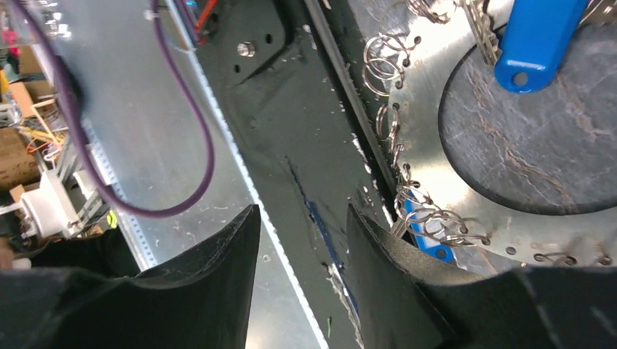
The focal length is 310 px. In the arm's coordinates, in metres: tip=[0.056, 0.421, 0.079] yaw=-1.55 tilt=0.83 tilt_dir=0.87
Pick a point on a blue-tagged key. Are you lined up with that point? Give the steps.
Blue-tagged key: at (543, 23)
Going straight down, the gripper lands at: (371, 172)
Gap right in the picture ≈ 0.073 m
Gap up in the picture ≈ 0.082 m
Picture right, in the arm's axes = (cos(yaw), sin(yaw)) = (cos(-1.55), sin(-1.55)) = (0.021, -1.000)
Picture up, in the arm's axes = (-sin(yaw), cos(yaw)) = (1.000, 0.021)
Move = gap right · picture right + gap up · picture up = 0.073 · (0.021, -1.000) + 0.082 · (1.000, 0.021) = (0.084, -0.071) m
New position = tip + move = (0.056, 0.421) + (0.084, -0.071) = (0.140, 0.350) m
Distance to move = √(0.084² + (-0.071)²) = 0.110 m
Lined up (within 0.02 m)? 0.110 ≥ 0.02, so no
